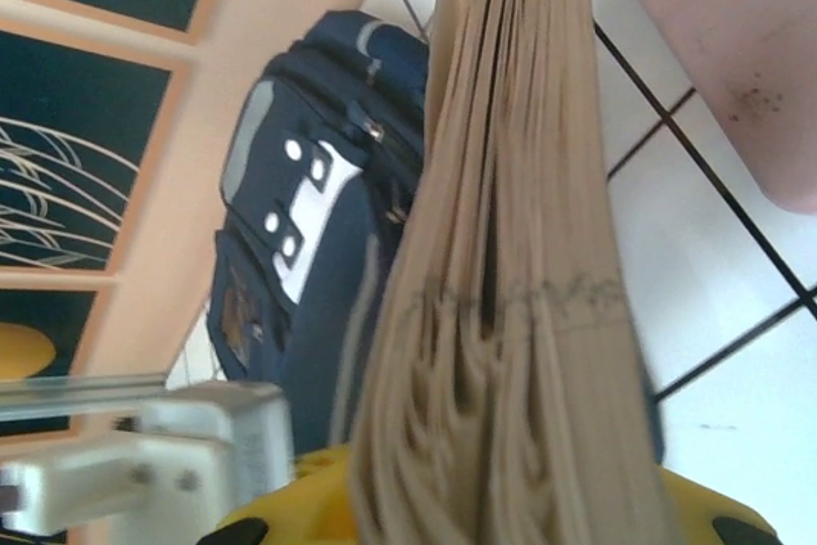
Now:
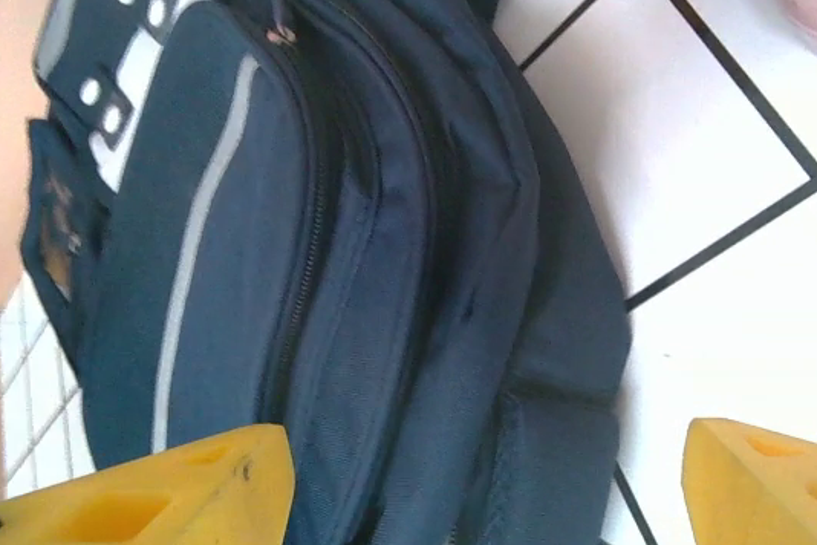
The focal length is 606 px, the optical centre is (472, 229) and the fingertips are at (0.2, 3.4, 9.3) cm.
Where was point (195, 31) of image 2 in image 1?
[354, 198]
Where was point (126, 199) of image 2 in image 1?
[304, 311]
